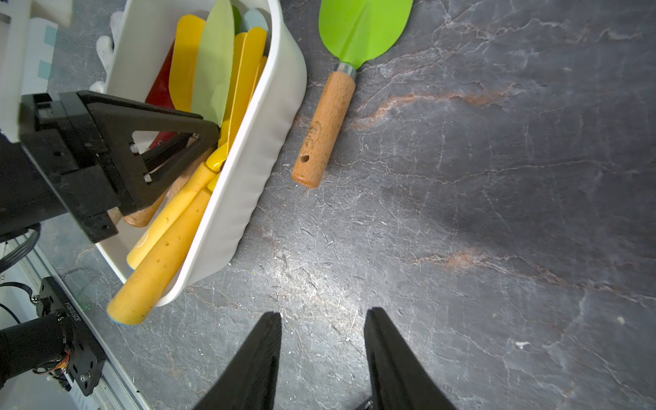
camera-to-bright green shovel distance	17.7 cm
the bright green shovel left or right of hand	right
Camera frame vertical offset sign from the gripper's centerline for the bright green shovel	up
